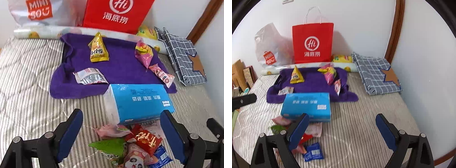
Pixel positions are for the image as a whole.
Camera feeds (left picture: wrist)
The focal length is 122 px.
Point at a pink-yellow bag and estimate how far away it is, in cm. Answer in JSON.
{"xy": [144, 53], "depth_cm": 39.7}
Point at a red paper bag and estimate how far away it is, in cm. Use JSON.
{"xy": [121, 1], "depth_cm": 36.9}
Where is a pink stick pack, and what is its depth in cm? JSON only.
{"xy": [162, 75], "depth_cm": 37.1}
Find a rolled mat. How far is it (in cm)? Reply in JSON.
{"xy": [44, 32], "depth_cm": 31.8}
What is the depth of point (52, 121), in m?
0.212
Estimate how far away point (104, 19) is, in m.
0.416
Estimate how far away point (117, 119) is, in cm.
22.1
